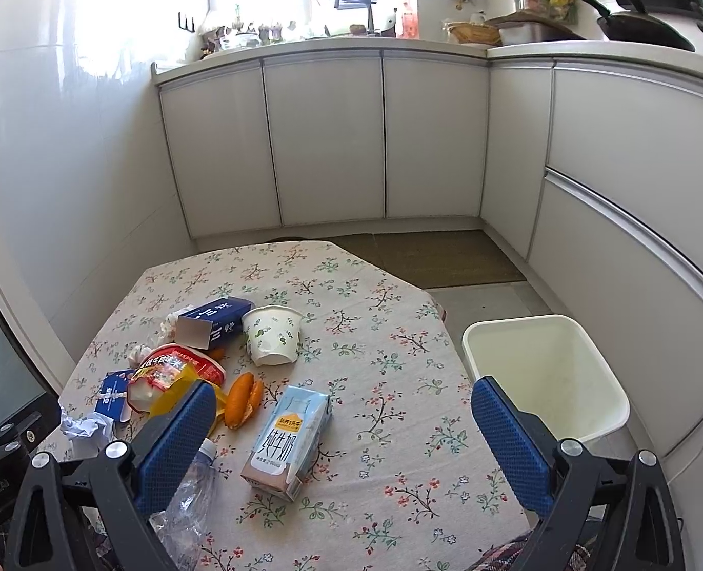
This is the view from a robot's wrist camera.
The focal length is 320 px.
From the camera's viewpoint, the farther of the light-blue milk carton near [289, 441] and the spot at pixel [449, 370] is the spot at pixel [449, 370].
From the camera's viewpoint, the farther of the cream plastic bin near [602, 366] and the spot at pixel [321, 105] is the spot at pixel [321, 105].
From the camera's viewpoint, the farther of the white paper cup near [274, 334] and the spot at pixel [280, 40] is the spot at pixel [280, 40].
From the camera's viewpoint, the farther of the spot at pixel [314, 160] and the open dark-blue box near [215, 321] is the spot at pixel [314, 160].
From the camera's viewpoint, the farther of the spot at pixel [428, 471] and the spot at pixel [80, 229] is the spot at pixel [80, 229].
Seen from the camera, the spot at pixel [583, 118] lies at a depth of 0.517 metres.
